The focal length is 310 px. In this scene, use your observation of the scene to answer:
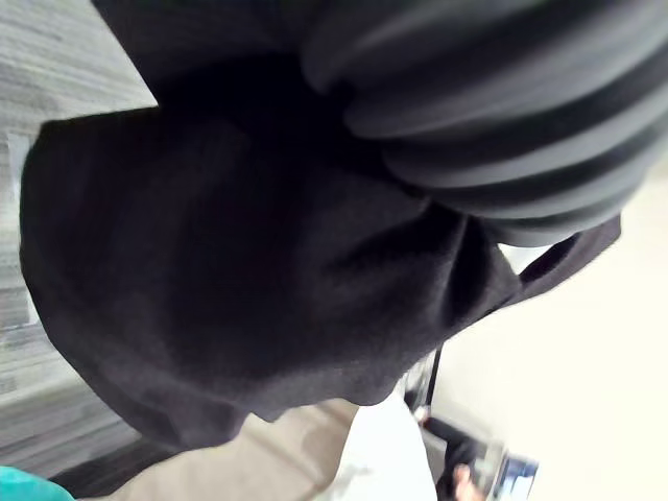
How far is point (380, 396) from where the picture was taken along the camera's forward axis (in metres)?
0.081

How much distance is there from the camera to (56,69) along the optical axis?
0.510 metres

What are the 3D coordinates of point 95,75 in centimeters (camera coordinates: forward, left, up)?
(55.6, 43.8, 32.6)

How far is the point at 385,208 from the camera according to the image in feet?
0.225

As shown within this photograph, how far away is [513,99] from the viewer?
1.69 inches

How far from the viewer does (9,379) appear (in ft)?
1.767

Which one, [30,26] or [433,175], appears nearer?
[433,175]

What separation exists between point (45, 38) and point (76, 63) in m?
0.050

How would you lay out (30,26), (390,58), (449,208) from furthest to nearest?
(30,26), (449,208), (390,58)

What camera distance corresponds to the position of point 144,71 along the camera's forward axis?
3.09 inches

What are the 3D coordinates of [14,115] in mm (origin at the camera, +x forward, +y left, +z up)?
(485, 514, 226)

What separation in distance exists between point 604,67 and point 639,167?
0.065 feet

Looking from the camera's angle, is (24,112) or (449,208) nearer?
(449,208)

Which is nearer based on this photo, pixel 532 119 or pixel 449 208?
pixel 532 119

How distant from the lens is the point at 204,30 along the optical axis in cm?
6.7

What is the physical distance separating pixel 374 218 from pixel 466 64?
34mm

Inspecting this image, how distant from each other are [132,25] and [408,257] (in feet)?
0.287

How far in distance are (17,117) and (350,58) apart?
706 mm

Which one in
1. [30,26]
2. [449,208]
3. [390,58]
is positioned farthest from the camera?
[30,26]

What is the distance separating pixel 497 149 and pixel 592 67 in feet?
0.046

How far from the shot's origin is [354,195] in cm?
6.9

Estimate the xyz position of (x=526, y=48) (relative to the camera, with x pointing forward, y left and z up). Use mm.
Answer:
(38, -22, 25)

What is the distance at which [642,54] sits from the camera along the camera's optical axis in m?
0.041
